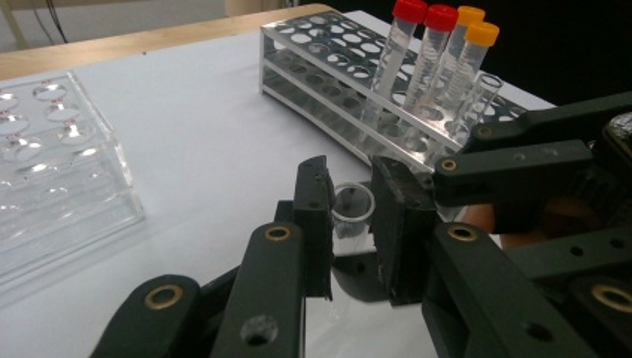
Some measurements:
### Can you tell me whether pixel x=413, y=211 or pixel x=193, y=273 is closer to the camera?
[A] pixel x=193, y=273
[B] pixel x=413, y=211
B

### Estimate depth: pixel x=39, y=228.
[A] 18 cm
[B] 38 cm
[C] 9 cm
A

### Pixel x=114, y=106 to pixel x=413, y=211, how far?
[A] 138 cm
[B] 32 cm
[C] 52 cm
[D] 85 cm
B

